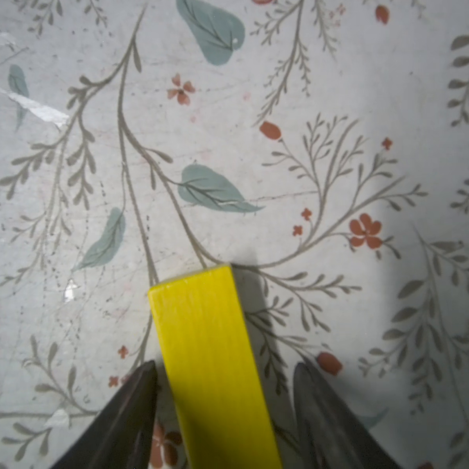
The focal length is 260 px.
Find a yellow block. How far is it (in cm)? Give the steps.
Location: (209, 360)
Opposite edges: (171, 387), (256, 365)
Span in pixels = √((256 - 171)² + (387 - 365)²) = 88 px
Physical span ≈ 2.8 cm
Distance = focal length × physical span / span in pixels = 260 × 2.8 / 88 = 8.3 cm
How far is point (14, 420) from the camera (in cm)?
9.8
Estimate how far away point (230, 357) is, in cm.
8.2
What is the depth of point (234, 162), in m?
0.102
